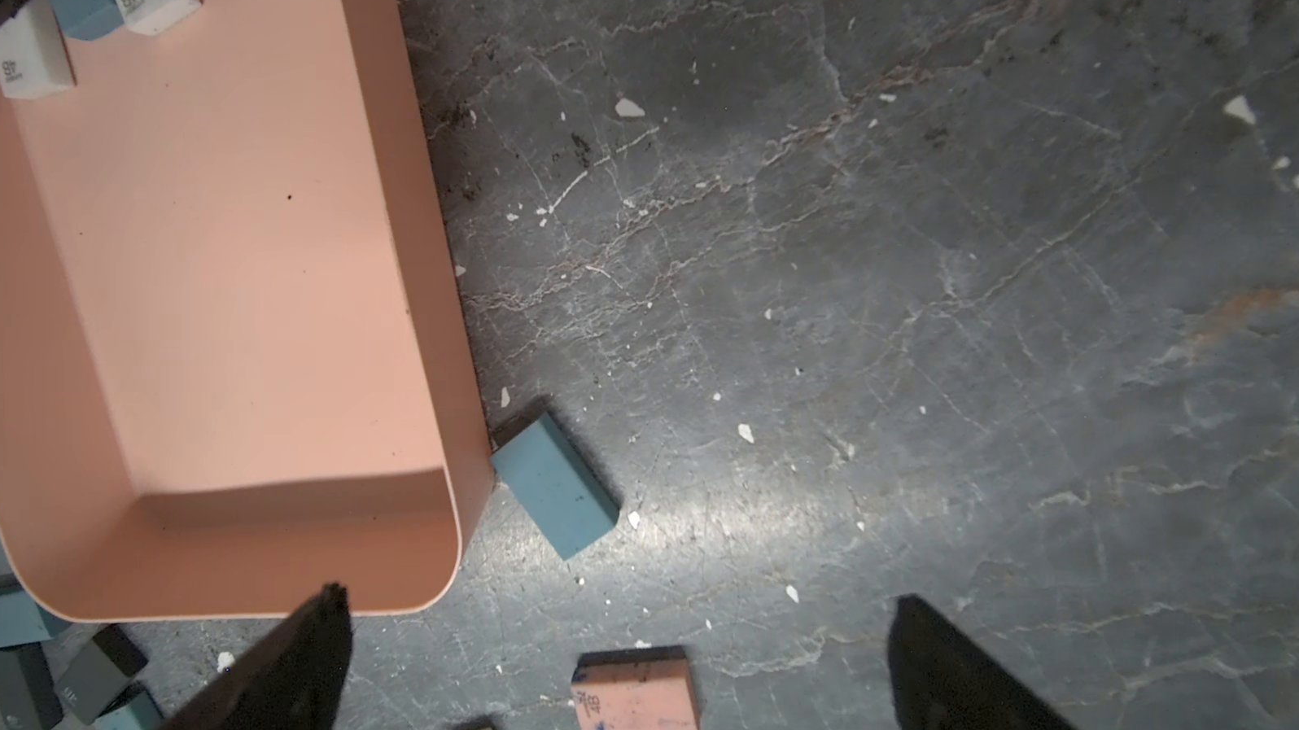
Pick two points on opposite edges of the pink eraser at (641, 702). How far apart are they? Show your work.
Real span ≈ 4.5 cm
Endpoints: (575, 707), (695, 699)
Apparent span = √((695 − 575)² + (707 − 699)²) = 120 px
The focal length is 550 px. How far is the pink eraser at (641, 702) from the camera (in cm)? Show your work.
Depth = focal length × real span ÷ apparent span = 550 × 4.5 ÷ 120 = 20.6 cm
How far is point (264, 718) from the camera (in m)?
0.073
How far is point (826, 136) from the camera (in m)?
0.166
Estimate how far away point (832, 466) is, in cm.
18.3
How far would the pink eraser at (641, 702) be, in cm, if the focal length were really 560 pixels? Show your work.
Depth = focal length × real span ÷ apparent span = 560 × 4.5 ÷ 120 = 21.0 cm
